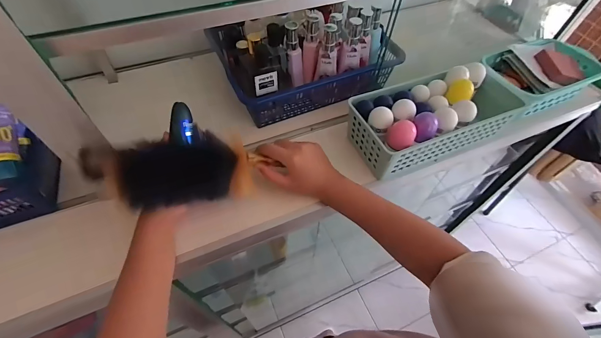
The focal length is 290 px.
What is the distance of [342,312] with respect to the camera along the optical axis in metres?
1.295

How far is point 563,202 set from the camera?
5.520 feet

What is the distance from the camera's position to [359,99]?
498mm

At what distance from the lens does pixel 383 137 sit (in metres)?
0.469

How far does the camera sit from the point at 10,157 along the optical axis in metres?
0.373

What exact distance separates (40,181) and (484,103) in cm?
76.0

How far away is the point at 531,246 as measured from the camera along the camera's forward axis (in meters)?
1.549

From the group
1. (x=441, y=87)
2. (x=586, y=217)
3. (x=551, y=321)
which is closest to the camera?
(x=551, y=321)

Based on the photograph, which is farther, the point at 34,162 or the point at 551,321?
the point at 34,162

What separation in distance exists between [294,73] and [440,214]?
110.8 cm

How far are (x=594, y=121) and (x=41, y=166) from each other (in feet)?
4.407

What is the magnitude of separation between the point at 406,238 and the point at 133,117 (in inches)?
25.18

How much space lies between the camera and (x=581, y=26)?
1.170m

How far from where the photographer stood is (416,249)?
0.421 metres

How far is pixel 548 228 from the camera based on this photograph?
1.603 meters

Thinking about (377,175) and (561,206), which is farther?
(561,206)

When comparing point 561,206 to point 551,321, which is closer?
point 551,321

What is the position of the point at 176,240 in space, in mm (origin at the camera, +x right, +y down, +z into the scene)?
(-180, 103, 418)

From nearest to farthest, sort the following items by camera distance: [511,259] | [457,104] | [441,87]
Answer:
[457,104] → [441,87] → [511,259]

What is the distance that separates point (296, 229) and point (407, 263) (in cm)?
81.6

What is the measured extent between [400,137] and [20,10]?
25.01 inches

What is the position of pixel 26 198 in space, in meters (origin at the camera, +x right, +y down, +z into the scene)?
(-0.374, 0.041, 0.394)

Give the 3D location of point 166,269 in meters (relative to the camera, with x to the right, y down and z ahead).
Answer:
(-0.178, 0.133, 0.383)
